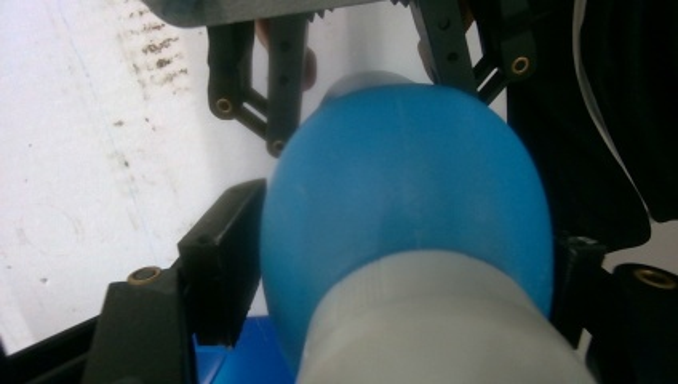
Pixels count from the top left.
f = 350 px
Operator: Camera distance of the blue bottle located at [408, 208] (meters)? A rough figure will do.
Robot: 0.06
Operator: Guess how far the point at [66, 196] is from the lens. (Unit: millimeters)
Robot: 286
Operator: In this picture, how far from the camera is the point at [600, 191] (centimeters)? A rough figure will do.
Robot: 36
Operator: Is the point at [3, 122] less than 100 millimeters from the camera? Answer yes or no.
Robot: No.
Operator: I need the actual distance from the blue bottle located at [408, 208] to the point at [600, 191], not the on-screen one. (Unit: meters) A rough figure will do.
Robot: 0.39
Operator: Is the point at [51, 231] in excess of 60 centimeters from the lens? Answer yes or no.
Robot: No.
